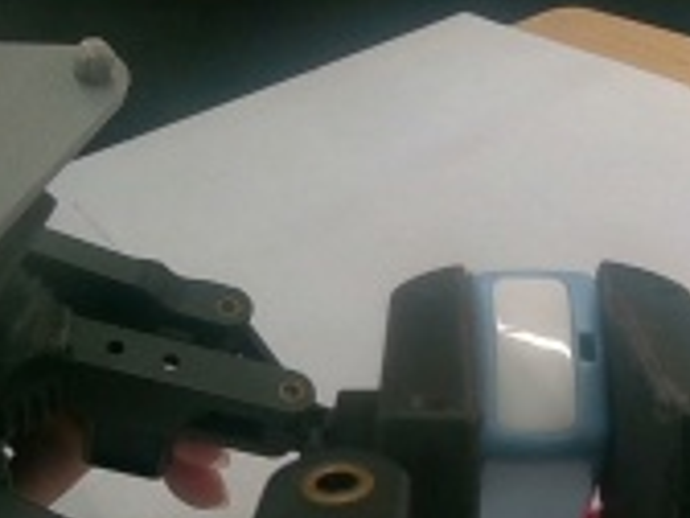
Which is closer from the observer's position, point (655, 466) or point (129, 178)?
point (655, 466)

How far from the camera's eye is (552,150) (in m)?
0.435

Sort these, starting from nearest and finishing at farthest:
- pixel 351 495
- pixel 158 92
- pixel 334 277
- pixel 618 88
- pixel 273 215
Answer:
pixel 351 495 → pixel 334 277 → pixel 273 215 → pixel 618 88 → pixel 158 92

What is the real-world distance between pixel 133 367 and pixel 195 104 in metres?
1.127

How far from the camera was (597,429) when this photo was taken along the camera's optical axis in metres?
0.087

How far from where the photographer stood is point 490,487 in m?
0.091

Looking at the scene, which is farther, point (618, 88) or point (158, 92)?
point (158, 92)

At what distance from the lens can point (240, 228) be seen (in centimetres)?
42.2

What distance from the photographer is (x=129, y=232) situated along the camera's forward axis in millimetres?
438

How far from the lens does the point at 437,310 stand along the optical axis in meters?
0.092

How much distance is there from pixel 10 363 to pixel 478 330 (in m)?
0.095

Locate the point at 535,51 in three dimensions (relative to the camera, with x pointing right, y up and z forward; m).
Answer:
(0.117, 0.126, 0.540)

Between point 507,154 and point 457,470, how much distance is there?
379mm

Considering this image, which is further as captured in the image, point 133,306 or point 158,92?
point 158,92

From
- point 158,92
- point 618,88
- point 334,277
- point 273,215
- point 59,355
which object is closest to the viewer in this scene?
point 59,355

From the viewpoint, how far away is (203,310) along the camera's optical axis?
0.180 meters

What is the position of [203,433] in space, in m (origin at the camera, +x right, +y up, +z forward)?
(-0.027, -0.034, 0.179)

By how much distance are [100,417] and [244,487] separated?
115 mm

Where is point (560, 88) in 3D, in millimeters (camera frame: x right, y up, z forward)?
(121, 95, 492)

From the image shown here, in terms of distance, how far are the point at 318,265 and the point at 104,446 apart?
202 millimetres

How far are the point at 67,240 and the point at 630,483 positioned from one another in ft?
0.420

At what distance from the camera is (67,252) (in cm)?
17.7

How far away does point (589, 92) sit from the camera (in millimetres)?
483
